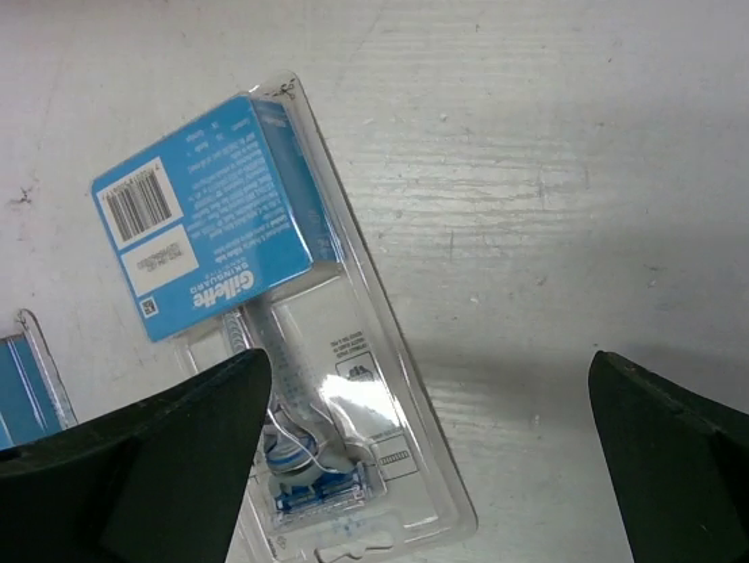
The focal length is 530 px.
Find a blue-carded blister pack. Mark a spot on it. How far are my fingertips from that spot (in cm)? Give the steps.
Where the fingertips would meet: at (419, 355), depth: about 14.9 cm
Blue-carded blister pack: at (235, 238), depth: about 19.7 cm
Ahead = object depth - fingertip depth = 19.7 - 14.9 = 4.8 cm
Right of the fingertips: about -6.9 cm
Down from the fingertips: about -3.7 cm
Distance = sqrt(ahead^2 + right^2 + down^2) = sqrt(4.8^2 + (-6.9)^2 + (-3.7)^2) = 9.2 cm
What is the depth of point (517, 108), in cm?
19.0
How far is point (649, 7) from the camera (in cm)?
17.6
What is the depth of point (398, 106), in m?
0.201
